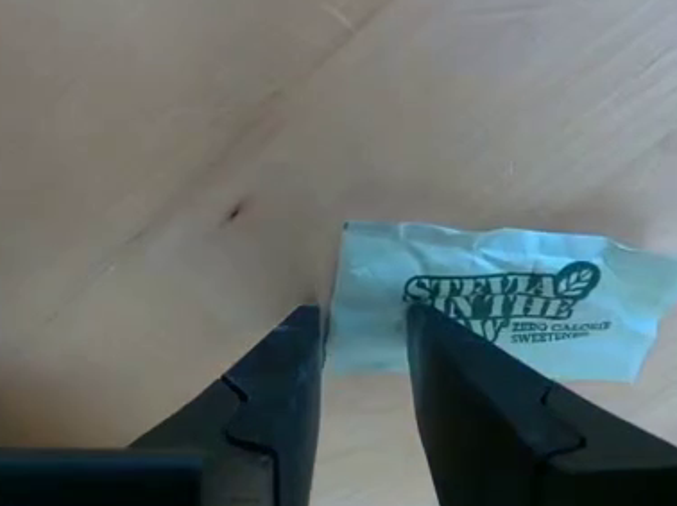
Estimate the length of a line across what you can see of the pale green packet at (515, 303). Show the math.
True size ≈ 6.4 cm
Opposite edges: (334, 296), (668, 309)
Size in pixels = √((668 - 334)² + (309 - 296)²) = 334 px
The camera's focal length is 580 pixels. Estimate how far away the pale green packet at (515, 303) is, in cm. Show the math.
Depth = focal length × true size / size in pixels = 580 × 6.4 / 334 = 11.1 cm
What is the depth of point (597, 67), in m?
0.095
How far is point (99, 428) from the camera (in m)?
0.120
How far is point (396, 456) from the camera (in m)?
0.125
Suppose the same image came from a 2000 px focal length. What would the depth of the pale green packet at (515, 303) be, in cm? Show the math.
Depth = focal length × true size / size in pixels = 2000 × 6.4 / 334 = 38.3 cm
